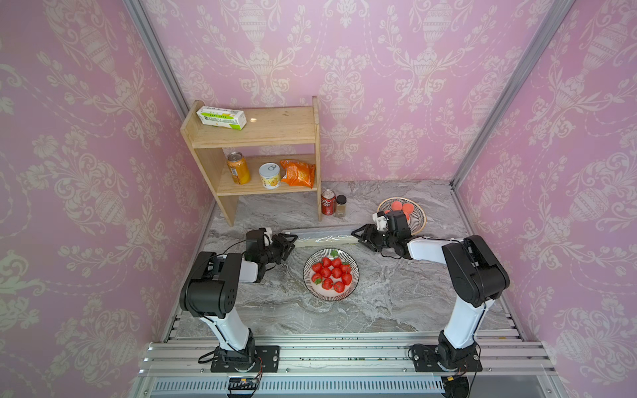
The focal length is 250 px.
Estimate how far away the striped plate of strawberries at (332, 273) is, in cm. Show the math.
Actual size ≈ 20.6 cm
Edge pixels: (303, 273), (360, 273)
Apparent size = 360 − 303 = 57 px
Distance = focal length × actual size ÷ apparent size = 250 × 20.6 ÷ 57 = 90.4 cm
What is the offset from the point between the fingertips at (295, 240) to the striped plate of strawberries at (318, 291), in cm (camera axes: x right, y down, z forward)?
9.2, 16.6, -8.9
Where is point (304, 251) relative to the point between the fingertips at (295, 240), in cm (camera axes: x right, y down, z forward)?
3.4, 4.6, 3.0
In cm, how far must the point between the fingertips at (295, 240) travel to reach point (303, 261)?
8.6
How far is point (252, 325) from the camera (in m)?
0.820
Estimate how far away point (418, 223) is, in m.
1.057
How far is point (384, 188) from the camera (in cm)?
121.6
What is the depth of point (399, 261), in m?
0.962
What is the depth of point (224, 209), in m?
0.976
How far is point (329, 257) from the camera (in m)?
0.952
